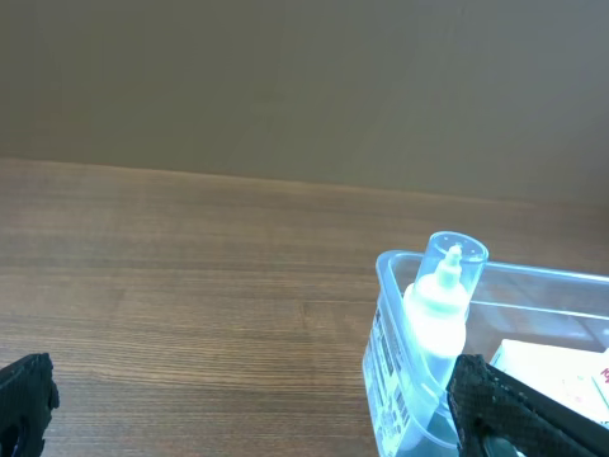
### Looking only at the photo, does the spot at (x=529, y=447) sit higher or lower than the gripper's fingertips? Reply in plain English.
The spot at (x=529, y=447) is lower in the photo.

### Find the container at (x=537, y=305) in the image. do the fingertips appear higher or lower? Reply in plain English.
The fingertips are lower in the image.

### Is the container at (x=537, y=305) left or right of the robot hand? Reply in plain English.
In the photo, the container at (x=537, y=305) is found to the right of the gripper.

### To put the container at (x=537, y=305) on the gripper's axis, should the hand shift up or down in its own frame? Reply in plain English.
In the gripper frame, the vertical direction toward the container at (x=537, y=305) is down.

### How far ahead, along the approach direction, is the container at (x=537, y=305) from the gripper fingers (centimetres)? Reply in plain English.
For the fingertips to be even with the container at (x=537, y=305), the arm must advance 17.7 cm.

